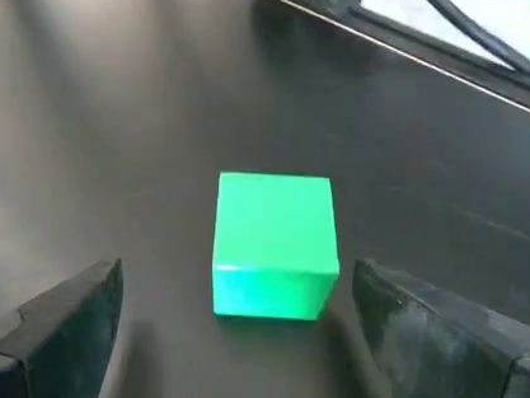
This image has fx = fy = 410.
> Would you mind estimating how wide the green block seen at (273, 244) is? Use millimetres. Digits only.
29
